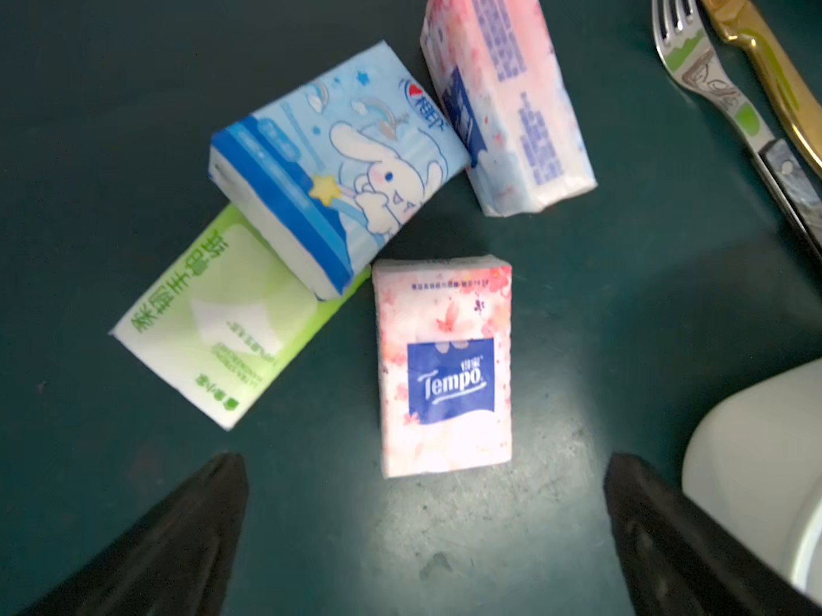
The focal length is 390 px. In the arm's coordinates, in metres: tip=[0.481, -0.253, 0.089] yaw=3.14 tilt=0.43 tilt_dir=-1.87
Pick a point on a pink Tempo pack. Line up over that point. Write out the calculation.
Pink Tempo pack: at (442, 366)
Going straight down, the gripper lands at: (415, 416)
Error right in the picture ≈ 0.008 m
Error up in the picture ≈ 0.016 m
Picture right, in the arm's axes = (cos(yaw), sin(yaw)) = (cos(3.14), sin(3.14)) = (-1.000, 0.002)
Picture up, in the arm's axes = (-sin(yaw), cos(yaw)) = (-0.002, -1.000)
Move = error right × picture right + error up × picture up = 0.008 × (-1.000, 0.002) + 0.016 × (-0.002, -1.000) = (-0.008, -0.016) m
New position = tip + move = (0.481, -0.253) + (-0.008, -0.016) = (0.473, -0.269) m
Distance to move = √((-0.008)² + (-0.016)²) = 0.018 m
Lined up to begin with (within 0.02 m)? 0.018 < 0.02, so yes
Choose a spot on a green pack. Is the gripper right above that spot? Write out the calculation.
Green pack: at (219, 317)
Going straight down, the gripper lands at: (415, 416)
Error right in the picture ≈ -0.065 m
Error up in the picture ≈ 0.031 m
Picture right, in the arm's axes = (cos(yaw), sin(yaw)) = (cos(3.14), sin(3.14)) = (-1.000, 0.002)
Picture up, in the arm's axes = (-sin(yaw), cos(yaw)) = (-0.002, -1.000)
Move = error right × picture right + error up × picture up = -0.065 × (-1.000, 0.002) + 0.031 × (-0.002, -1.000) = (0.065, -0.031) m
New position = tip + move = (0.481, -0.253) + (0.065, -0.031) = (0.546, -0.284) m
Distance to move = √(0.065² + (-0.031)²) = 0.072 m
Lined up (within 0.02 m)? 0.072 ≥ 0.02, so no
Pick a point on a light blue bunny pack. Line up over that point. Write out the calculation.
Light blue bunny pack: at (341, 172)
Going straight down, the gripper lands at: (415, 416)
Error right in the picture ≈ -0.023 m
Error up in the picture ≈ 0.074 m
Picture right, in the arm's axes = (cos(yaw), sin(yaw)) = (cos(3.14), sin(3.14)) = (-1.000, 0.002)
Picture up, in the arm's axes = (-sin(yaw), cos(yaw)) = (-0.002, -1.000)
Move = error right × picture right + error up × picture up = -0.023 × (-1.000, 0.002) + 0.074 × (-0.002, -1.000) = (0.023, -0.074) m
New position = tip + move = (0.481, -0.253) + (0.023, -0.074) = (0.504, -0.327) m
Distance to move = √(0.023² + (-0.074)²) = 0.077 m
Lined up to begin with (within 0.02 m)? 0.077 ≥ 0.02, so no
